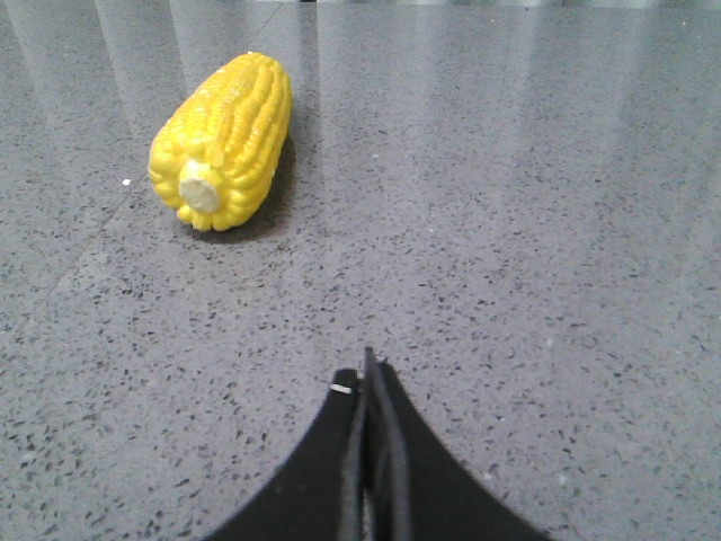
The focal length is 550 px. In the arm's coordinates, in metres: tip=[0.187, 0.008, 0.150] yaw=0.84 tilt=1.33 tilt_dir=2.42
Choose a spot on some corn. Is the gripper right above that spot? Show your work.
Corn: at (227, 140)
Where the gripper would land: (376, 525)
Offset right in the image: about -0.056 m
Offset up in the image: about 0.135 m
Image right, in the arm's axes = (cos(yaw), sin(yaw)) = (cos(0.84), sin(0.84)) = (0.667, 0.745)
Image up, in the arm's axes = (-sin(yaw), cos(yaw)) = (-0.745, 0.667)
Move = offset right * image right + offset up * image up = -0.056 * (0.667, 0.745) + 0.135 * (-0.745, 0.667) = (-0.138, 0.048) m
New position = tip + move = (0.187, 0.008) + (-0.138, 0.048) = (0.049, 0.056) m
Distance to move = sqrt((-0.138)^2 + 0.048^2) = 0.146 m
Lined up (within 0.02 m)? 0.146 >= 0.02, so no
